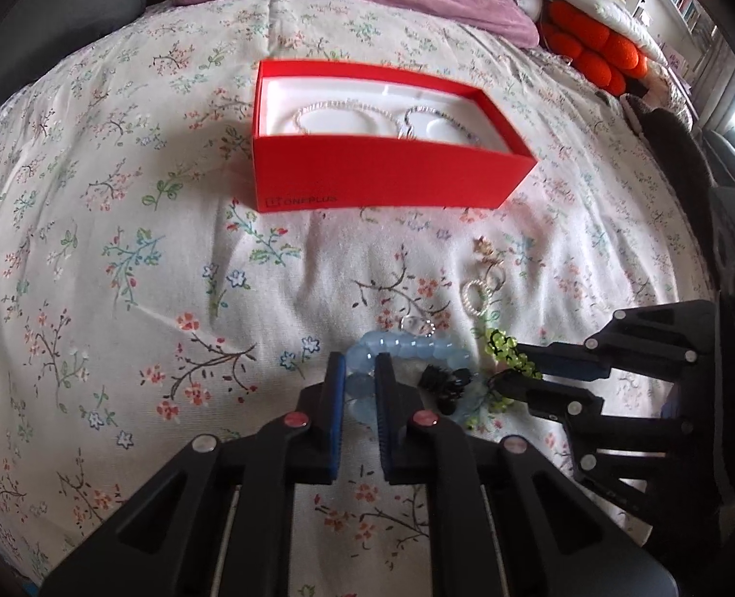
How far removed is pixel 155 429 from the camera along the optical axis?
0.332ft

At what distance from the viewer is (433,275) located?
0.17 meters

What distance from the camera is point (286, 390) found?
0.413 feet

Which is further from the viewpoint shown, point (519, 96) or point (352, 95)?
point (519, 96)

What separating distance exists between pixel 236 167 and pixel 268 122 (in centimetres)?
3.9

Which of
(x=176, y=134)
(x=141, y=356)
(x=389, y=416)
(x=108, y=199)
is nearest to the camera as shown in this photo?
(x=389, y=416)

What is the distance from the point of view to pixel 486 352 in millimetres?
145

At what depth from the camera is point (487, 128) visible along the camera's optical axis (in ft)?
0.63

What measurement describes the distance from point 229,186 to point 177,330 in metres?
0.09

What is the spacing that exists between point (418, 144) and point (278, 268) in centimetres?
9.6

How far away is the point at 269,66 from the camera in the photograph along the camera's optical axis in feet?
0.47

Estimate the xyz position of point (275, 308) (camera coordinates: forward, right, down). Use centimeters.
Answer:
(13.8, -4.4, 0.5)

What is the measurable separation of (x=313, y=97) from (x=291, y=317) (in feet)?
0.47

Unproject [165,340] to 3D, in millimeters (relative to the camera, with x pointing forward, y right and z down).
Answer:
(118, -96, 21)

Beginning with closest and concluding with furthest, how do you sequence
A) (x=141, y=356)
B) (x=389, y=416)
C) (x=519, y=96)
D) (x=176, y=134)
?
(x=389, y=416), (x=141, y=356), (x=176, y=134), (x=519, y=96)

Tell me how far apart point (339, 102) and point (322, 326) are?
0.467ft

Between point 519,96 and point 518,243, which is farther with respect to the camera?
point 519,96

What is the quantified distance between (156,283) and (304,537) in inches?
5.59

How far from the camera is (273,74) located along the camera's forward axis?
15.0 centimetres

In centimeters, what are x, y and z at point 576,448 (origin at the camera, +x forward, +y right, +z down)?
(9.1, 8.9, 6.4)

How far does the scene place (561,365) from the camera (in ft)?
0.42

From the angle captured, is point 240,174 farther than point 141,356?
Yes

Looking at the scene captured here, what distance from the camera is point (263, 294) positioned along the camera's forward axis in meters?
0.14
